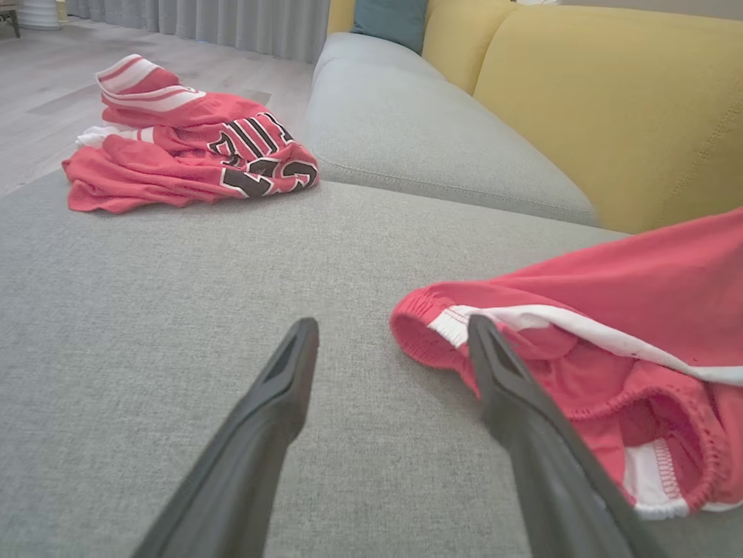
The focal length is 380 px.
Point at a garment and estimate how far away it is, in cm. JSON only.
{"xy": [660, 324], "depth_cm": 23.7}
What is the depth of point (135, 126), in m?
0.358
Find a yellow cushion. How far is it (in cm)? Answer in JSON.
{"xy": [695, 113], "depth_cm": 57.5}
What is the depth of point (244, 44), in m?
3.074
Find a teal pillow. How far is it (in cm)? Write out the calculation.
Pixel: (388, 20)
Edge pixels: (354, 18), (423, 27)
Span in the image = √((423 - 354)² + (27 - 18)²) = 70 px
Physical span ≈ 43.7 cm
Distance from the camera = focal length × physical span / span in the image = 380 × 43.7 / 70 = 237.2 cm
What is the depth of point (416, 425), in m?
0.193
